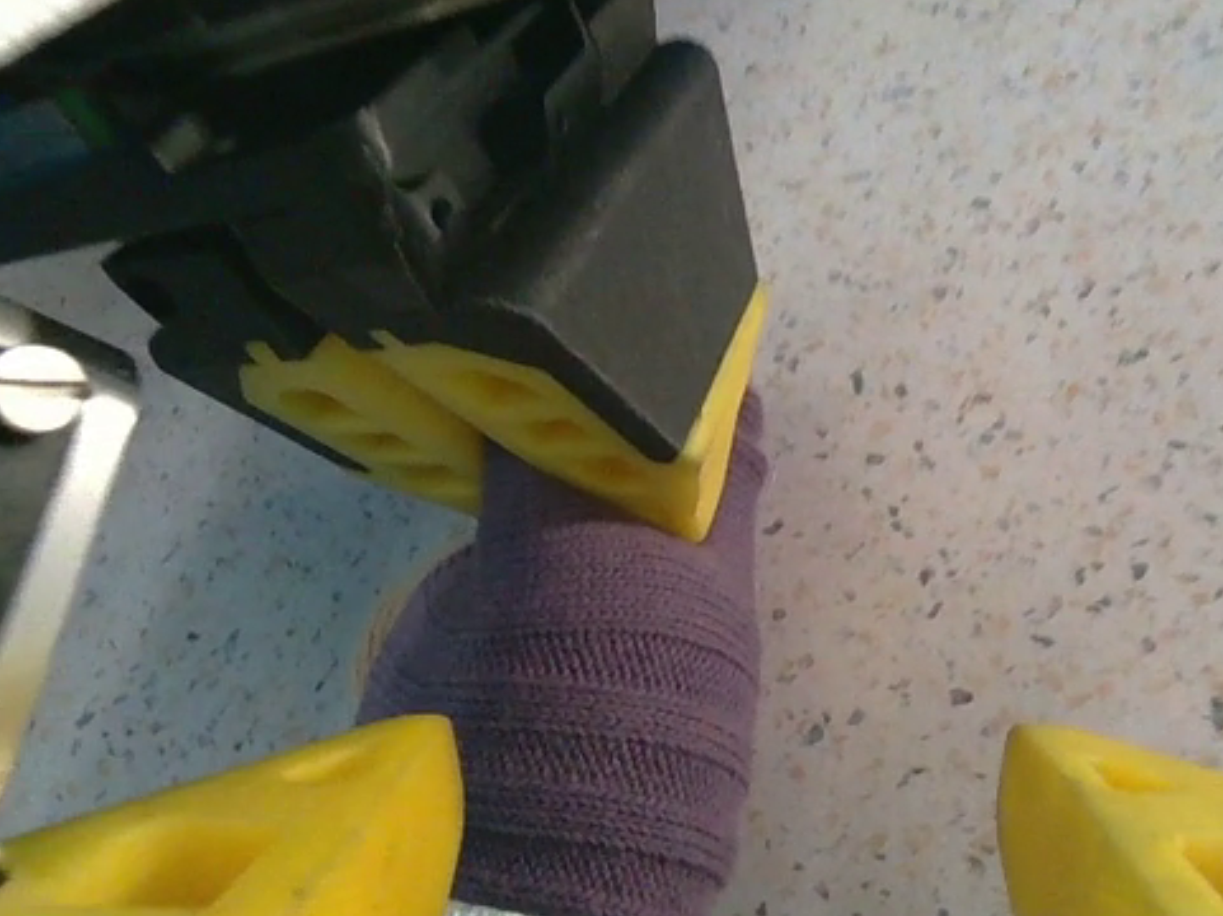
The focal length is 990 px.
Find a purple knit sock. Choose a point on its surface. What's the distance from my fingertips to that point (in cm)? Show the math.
Where the fingertips would meet: at (725, 777), depth ~ 9.3 cm
Purple knit sock: at (586, 642), depth ~ 12.8 cm
Forward = object depth - fingertip depth = 12.8 - 9.3 = 3.5 cm
Right of the fingertips ~ -1.8 cm
Down from the fingertips ~ -0.5 cm
Total distance = sqrt(forward**2 + right**2 + down**2) = sqrt(3.5**2 + (-1.8)**2 + (-0.5)**2) = 4.0 cm
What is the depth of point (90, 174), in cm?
9.6
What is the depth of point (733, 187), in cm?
14.0
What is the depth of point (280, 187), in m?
0.090
